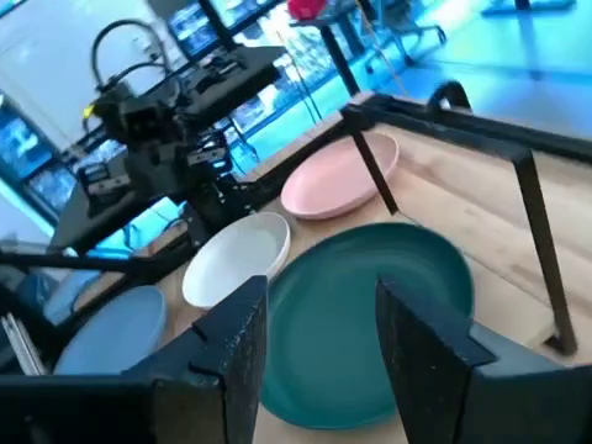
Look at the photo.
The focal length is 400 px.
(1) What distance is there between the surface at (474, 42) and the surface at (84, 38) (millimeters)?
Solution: 2874 millimeters.
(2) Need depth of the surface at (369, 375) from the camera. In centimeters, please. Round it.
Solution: 30 centimeters.
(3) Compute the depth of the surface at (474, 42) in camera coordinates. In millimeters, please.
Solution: 3089 millimeters.
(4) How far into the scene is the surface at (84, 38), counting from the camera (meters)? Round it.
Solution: 2.74 meters.
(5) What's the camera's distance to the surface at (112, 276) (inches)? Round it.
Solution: 30 inches.
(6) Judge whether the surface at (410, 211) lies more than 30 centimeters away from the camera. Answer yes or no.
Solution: Yes.
